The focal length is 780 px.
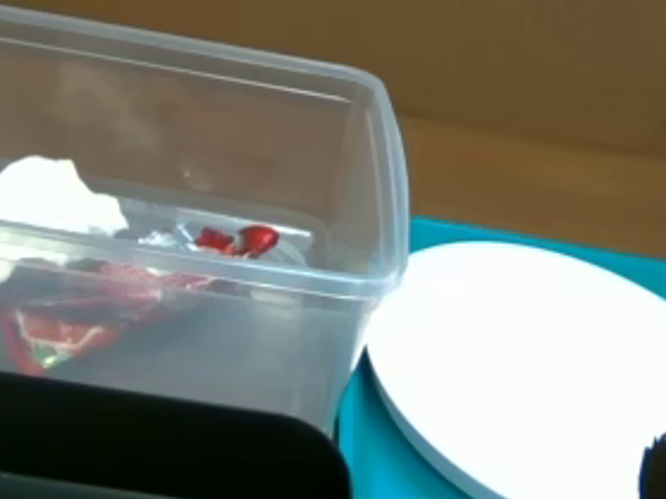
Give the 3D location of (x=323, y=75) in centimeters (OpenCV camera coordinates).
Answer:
(-0.5, -8.7, 38.4)

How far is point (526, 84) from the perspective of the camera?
0.614 metres

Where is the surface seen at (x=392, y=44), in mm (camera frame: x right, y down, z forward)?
(45, -159, 595)

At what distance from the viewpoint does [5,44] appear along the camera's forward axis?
0.379m

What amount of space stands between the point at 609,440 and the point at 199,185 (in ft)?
0.788

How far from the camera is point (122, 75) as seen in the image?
38.9 centimetres

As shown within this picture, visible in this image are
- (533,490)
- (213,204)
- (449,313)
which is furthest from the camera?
(213,204)

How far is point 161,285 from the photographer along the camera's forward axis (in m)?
0.244

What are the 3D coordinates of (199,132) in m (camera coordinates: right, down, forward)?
(-0.072, -0.063, 0.408)

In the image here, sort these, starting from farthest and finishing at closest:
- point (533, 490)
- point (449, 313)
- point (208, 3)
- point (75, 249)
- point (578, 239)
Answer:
1. point (208, 3)
2. point (578, 239)
3. point (449, 313)
4. point (533, 490)
5. point (75, 249)

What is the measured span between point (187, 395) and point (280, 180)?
0.173m

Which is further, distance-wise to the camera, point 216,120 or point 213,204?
point 213,204

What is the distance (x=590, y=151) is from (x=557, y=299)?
9.87 inches

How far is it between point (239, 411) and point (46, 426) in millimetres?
68

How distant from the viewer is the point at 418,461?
32.4 cm

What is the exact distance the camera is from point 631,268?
1.531ft

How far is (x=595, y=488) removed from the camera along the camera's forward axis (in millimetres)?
327

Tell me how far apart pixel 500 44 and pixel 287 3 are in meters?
0.166

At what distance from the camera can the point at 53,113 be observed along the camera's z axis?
402 millimetres

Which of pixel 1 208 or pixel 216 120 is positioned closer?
pixel 1 208

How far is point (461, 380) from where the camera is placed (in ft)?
1.173

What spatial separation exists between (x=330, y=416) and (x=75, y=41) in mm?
228

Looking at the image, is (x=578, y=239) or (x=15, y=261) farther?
(x=578, y=239)
